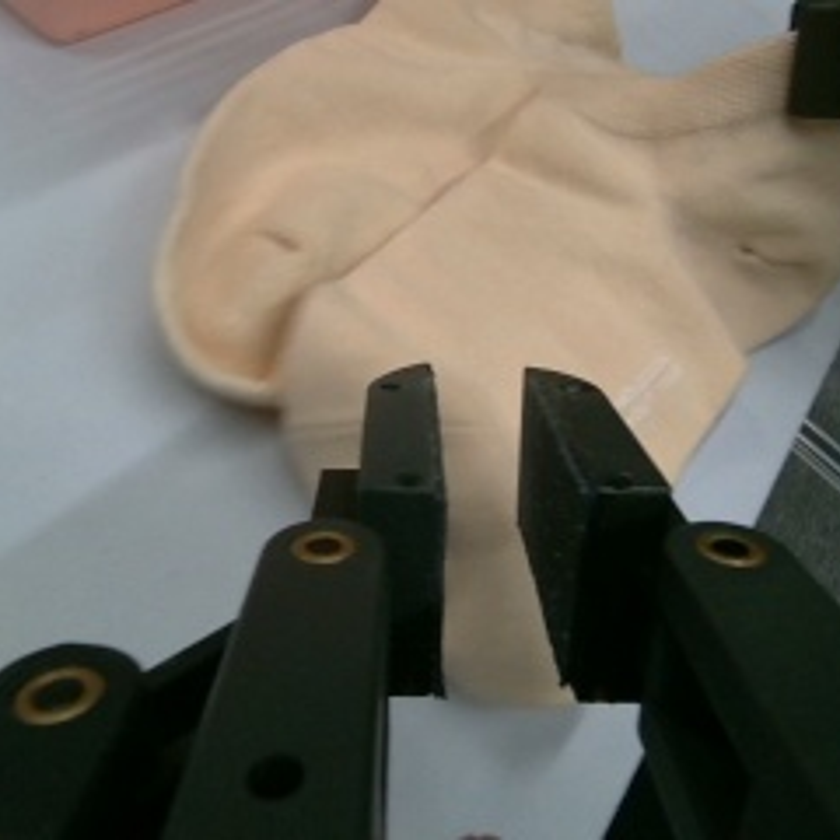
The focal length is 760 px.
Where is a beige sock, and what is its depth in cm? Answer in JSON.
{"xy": [481, 204], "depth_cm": 18.0}
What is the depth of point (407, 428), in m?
0.092
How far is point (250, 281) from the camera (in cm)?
13.2
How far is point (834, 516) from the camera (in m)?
1.208
